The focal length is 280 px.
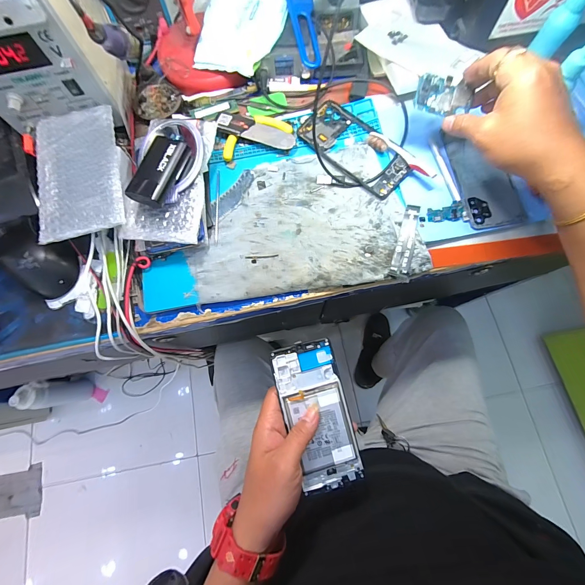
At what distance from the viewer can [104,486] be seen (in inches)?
43.65

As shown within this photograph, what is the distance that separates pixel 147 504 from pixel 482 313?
1.546m

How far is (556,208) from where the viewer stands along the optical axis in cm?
27.7

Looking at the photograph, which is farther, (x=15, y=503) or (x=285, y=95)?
(x=15, y=503)

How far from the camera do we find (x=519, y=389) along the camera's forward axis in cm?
103.9

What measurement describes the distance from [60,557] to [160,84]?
1.544 m

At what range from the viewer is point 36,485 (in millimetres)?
1048

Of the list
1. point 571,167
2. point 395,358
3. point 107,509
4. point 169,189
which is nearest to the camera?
point 571,167

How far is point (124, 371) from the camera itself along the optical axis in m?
1.097

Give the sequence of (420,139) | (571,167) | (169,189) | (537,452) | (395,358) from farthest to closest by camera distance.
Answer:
(537,452), (395,358), (420,139), (169,189), (571,167)

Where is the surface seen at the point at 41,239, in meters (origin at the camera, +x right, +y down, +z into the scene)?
(-0.285, -0.061, 0.324)

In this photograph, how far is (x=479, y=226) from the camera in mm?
359

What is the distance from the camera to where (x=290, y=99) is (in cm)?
42.1

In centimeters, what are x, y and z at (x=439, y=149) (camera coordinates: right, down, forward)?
(19.8, -19.3, 38.5)

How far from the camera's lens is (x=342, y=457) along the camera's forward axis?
302 mm

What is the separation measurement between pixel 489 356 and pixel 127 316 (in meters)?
1.224

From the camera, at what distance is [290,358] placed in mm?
316

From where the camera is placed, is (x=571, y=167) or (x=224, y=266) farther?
(x=224, y=266)

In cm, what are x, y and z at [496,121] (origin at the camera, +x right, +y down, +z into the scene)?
(19.9, -16.7, 27.8)

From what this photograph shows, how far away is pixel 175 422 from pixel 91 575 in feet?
2.128

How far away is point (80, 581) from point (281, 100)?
1674 millimetres

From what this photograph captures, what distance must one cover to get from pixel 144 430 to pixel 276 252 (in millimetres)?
1055

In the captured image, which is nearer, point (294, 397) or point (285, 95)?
point (294, 397)
